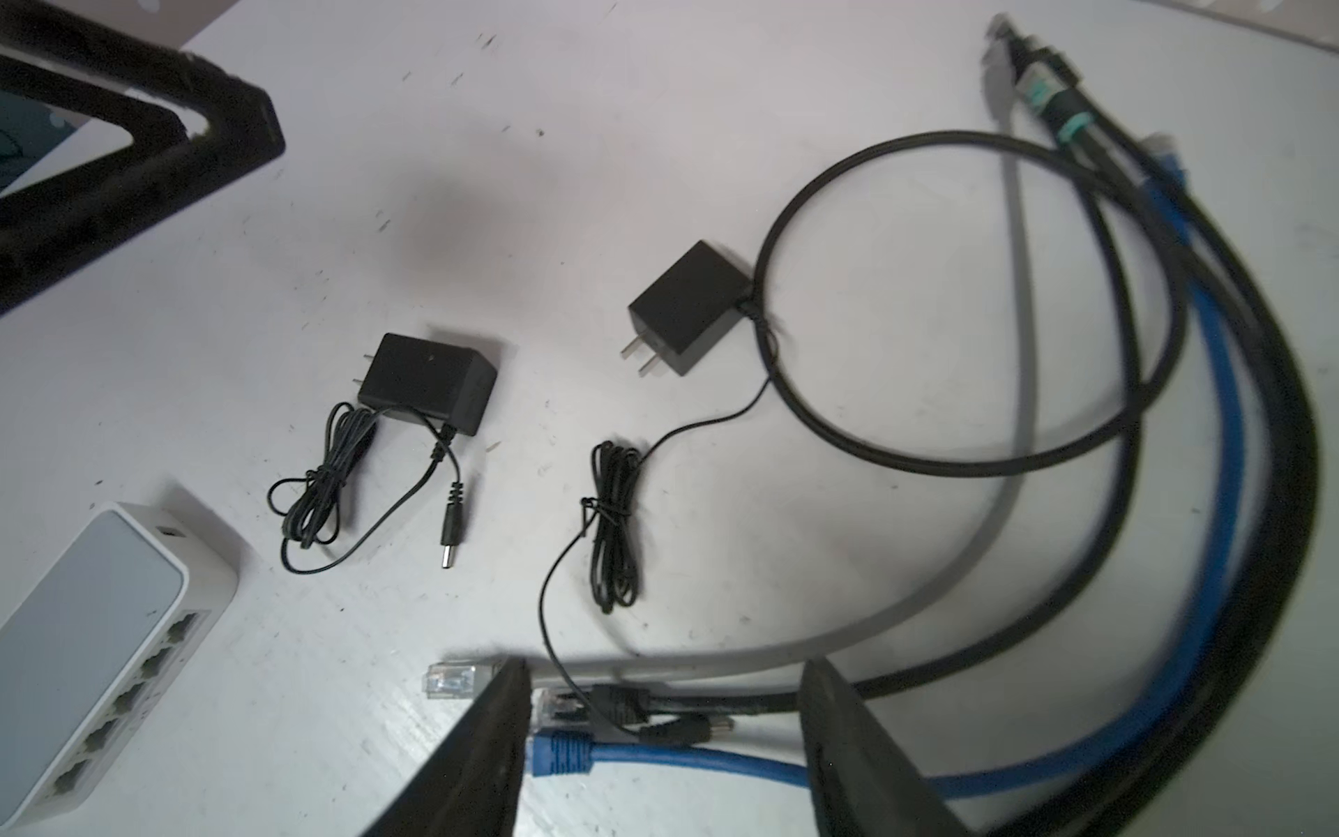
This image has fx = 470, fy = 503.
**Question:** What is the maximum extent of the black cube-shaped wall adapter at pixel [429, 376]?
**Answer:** roughly 2 inches

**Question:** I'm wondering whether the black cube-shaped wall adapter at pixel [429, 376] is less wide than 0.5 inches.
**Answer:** no

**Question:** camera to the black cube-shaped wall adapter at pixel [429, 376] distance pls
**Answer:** roughly 9 inches

